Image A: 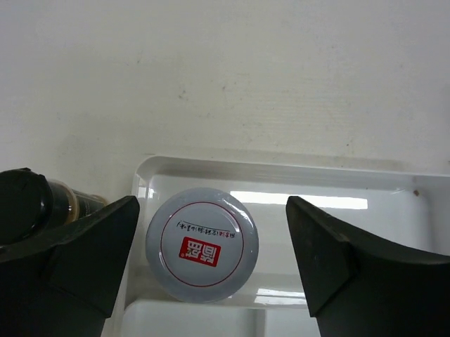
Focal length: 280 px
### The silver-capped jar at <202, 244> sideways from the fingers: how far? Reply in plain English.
0.5 centimetres to the left or so.

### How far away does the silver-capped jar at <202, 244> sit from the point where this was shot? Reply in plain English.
Somewhere near 14.6 centimetres.

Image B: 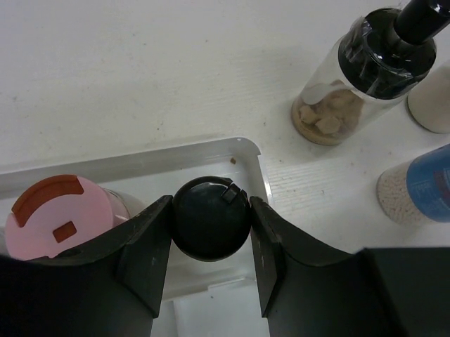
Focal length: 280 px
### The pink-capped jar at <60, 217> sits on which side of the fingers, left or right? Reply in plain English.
Left!

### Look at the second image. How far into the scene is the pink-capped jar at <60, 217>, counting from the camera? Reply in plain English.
About 12.3 centimetres from the camera.

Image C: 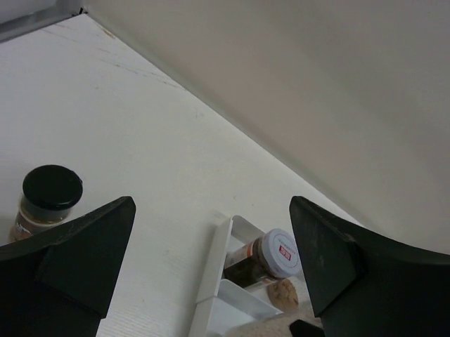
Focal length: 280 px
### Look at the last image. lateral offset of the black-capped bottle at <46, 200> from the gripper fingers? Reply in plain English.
It's 12.3 centimetres to the left.

